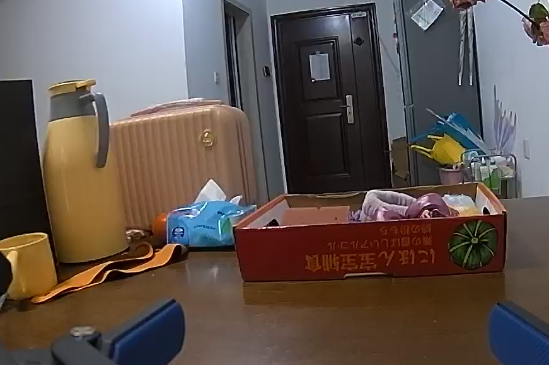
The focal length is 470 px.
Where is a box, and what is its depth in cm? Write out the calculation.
Position in the image: (279, 252)
Endpoints: (235, 240), (505, 226)
Size in pixels = √((505 − 235)² + (240 − 226)²) = 270 px
Physical size ≈ 31.8 cm
Distance = focal length × physical size / size in pixels = 470 × 31.8 / 270 = 55.4 cm
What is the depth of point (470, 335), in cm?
37.9
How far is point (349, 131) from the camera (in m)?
5.063
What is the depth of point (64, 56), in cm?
303.2
